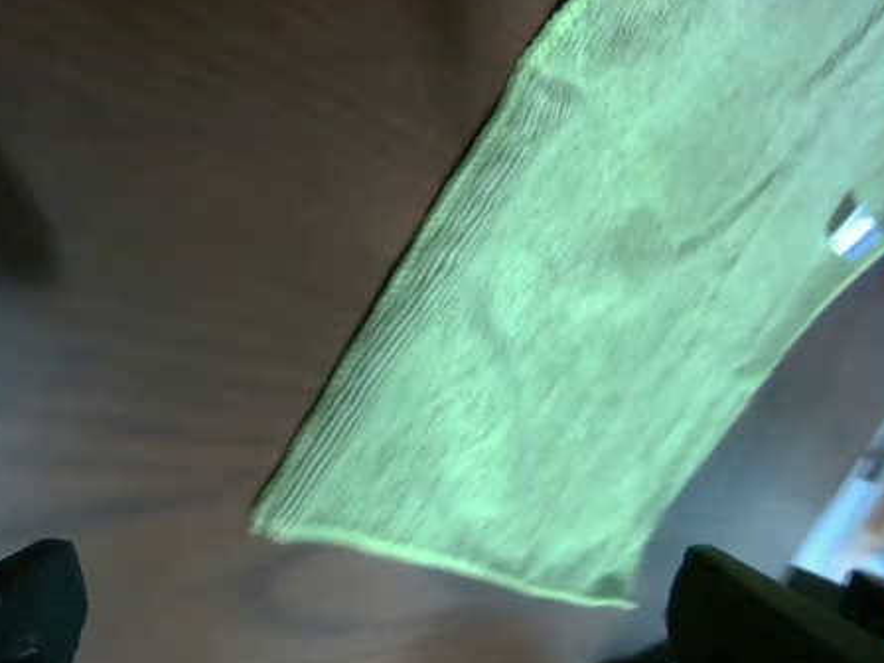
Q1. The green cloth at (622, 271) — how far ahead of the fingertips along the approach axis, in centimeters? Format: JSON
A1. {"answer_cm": 16.7}

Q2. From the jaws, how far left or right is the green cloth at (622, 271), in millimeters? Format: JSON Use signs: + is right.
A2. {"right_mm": 99}

